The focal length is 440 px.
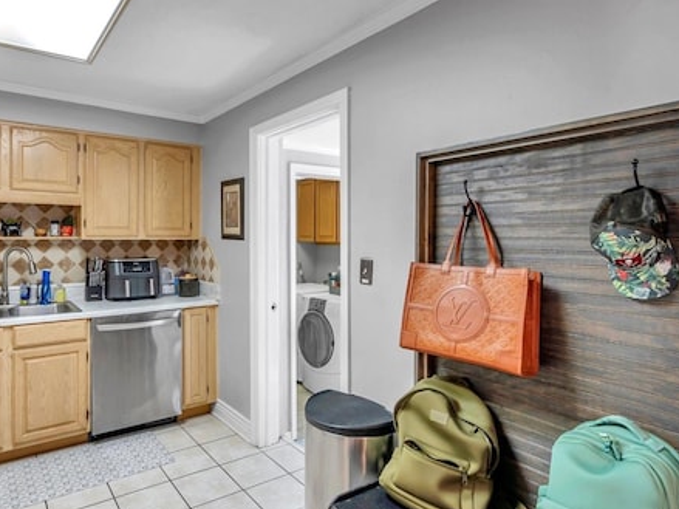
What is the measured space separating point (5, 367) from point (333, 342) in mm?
2334

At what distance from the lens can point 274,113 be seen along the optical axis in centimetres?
276

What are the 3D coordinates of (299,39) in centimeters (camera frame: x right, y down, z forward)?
(-21, -110, 221)

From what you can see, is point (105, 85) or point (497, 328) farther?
point (105, 85)

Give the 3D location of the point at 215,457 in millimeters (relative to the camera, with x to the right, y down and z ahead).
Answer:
(-818, 1310, 2879)

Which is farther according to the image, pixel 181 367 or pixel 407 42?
pixel 181 367

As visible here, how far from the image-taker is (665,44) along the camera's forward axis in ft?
4.22

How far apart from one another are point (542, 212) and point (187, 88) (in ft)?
7.77

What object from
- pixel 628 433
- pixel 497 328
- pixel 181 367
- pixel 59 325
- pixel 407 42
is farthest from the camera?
pixel 181 367

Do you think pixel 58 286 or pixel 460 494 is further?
pixel 58 286

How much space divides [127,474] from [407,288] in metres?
2.09

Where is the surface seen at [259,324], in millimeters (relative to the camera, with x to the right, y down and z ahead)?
(-566, 471, 3029)

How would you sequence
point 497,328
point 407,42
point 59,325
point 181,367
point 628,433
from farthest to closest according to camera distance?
point 181,367 > point 59,325 > point 407,42 > point 497,328 > point 628,433

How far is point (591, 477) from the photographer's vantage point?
3.76ft

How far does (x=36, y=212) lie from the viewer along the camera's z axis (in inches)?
122

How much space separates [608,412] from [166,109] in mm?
3275

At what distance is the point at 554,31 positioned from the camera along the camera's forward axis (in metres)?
1.49

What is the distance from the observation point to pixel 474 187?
1.73m

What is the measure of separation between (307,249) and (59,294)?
2.57 meters

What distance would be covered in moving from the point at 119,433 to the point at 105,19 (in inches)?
106

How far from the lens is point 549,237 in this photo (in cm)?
154

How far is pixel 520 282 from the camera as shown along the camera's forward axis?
60.3 inches

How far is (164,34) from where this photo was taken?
6.79 ft
